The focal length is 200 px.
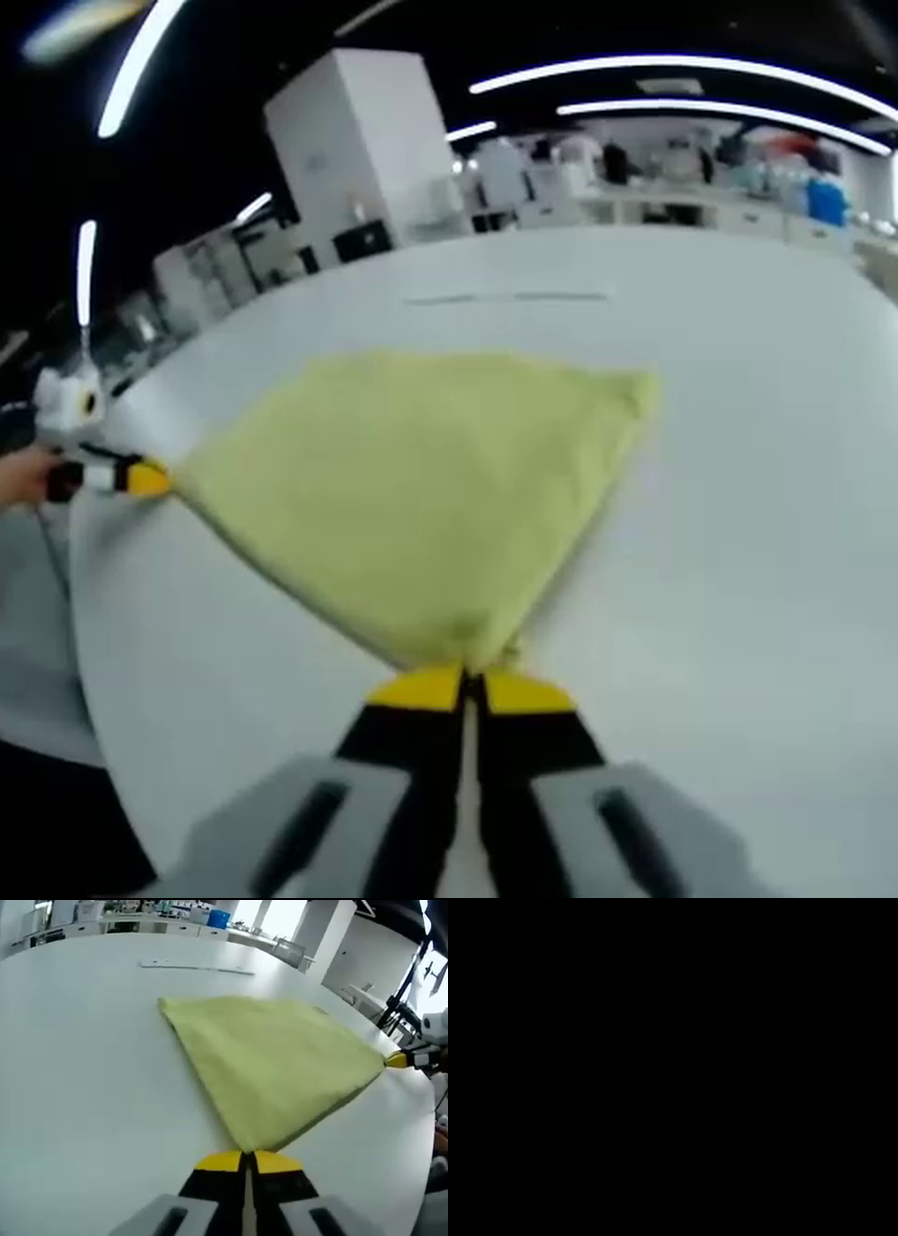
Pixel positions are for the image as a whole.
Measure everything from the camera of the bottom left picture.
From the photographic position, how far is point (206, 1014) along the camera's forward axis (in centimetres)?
24.4

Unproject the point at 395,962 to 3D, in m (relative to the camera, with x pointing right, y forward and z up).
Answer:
(3.609, 2.548, 2.368)

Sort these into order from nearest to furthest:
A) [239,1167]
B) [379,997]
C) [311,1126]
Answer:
[239,1167] < [311,1126] < [379,997]

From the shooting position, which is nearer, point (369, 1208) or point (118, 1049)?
point (369, 1208)

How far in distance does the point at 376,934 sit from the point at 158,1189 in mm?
5297

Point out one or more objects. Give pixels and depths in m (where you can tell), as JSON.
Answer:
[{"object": "blue bin", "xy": [218, 917], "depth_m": 1.987}, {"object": "yellow-green garment", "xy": [266, 1059], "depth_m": 0.202}, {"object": "white table", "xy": [61, 1092]}]

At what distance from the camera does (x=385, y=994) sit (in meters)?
2.994

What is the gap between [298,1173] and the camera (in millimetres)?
82

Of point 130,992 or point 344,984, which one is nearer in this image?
point 130,992

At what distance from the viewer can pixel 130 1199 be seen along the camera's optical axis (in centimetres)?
8.6

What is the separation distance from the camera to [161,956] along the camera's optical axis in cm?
42.6

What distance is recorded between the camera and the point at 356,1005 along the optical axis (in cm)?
198.3

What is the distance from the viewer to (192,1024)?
21.8 centimetres

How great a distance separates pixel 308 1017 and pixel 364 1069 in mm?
136

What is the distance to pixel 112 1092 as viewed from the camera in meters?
0.138

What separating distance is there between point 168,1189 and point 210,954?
619mm

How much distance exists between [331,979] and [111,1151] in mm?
5243

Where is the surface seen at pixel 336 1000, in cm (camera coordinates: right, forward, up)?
(39.8, 59.3, 24.9)
